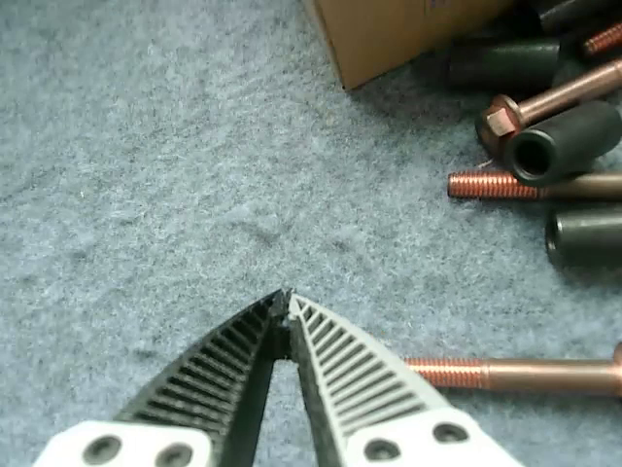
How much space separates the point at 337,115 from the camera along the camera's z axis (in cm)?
17.3

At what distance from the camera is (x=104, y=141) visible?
0.201 m

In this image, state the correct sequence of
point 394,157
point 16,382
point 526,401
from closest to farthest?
point 526,401, point 394,157, point 16,382

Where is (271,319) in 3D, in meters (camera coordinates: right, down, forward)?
(-0.011, 0.024, 0.119)

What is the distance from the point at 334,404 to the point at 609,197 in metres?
0.109

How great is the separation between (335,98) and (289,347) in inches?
4.00

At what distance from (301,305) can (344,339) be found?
0.022m

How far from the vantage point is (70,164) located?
203 mm

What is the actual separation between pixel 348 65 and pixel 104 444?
0.135 metres

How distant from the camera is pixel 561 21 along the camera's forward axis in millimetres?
146

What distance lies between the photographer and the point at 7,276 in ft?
0.648

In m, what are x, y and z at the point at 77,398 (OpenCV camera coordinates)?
(-0.092, 0.066, 0.174)

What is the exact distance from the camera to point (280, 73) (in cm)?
18.5

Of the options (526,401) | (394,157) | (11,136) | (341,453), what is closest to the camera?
(341,453)

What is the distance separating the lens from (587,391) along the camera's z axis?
0.405ft

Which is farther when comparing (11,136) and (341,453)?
(11,136)

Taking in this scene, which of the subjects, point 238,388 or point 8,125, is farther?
point 8,125

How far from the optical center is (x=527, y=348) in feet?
0.449

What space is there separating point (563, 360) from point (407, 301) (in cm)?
4.8

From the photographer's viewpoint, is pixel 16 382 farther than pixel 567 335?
Yes

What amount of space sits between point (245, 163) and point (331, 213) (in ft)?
0.141

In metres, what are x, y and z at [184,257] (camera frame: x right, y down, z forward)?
(-0.051, 0.010, 0.176)

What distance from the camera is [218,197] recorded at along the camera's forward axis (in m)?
0.178
